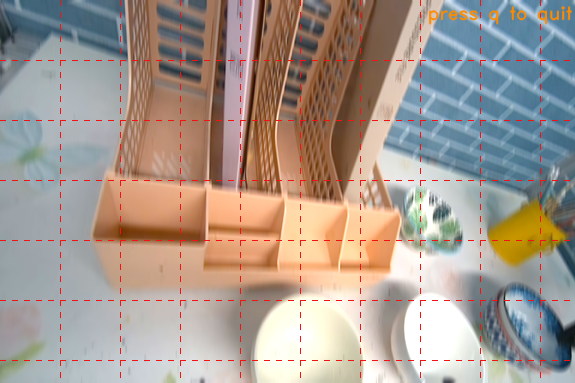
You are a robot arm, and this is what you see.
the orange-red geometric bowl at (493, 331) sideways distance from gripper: 0.256 metres to the right
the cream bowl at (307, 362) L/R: left
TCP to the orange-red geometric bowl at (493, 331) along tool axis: 0.241 metres
